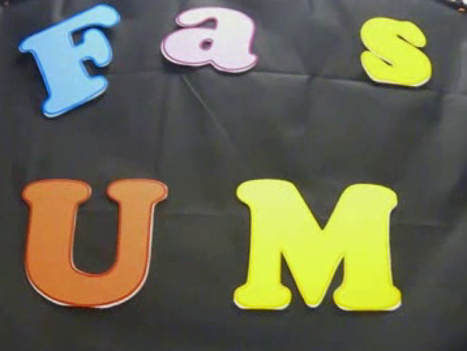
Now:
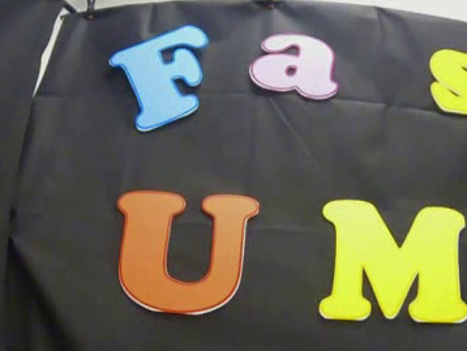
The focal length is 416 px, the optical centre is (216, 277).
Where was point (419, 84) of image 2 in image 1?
[348, 53]
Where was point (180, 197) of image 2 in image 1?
[86, 184]
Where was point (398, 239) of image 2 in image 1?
[321, 220]
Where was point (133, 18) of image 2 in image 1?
[47, 2]
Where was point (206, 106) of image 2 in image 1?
[115, 87]
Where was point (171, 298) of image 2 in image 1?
[78, 291]
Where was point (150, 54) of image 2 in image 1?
[60, 36]
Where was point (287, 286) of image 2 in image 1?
[199, 274]
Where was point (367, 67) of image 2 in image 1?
[290, 37]
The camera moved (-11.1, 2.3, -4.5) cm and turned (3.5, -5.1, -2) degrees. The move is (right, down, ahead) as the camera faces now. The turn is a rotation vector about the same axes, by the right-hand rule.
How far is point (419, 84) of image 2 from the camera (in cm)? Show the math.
Same point in image 1: (348, 53)
Lens distortion: too large to triangulate
Estimated depth ≈ 87.3 cm
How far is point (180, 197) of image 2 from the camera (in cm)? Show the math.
Same point in image 1: (86, 184)
Lens distortion: too large to triangulate
Estimated depth ≈ 88.8 cm
